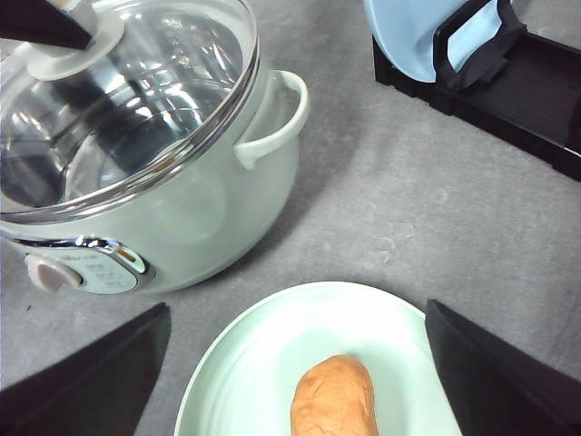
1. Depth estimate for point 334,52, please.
around 48.0 cm
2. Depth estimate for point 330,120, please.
around 42.5 cm
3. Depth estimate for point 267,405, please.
around 29.0 cm
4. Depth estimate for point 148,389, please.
around 10.9 cm
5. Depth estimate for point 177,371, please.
around 32.2 cm
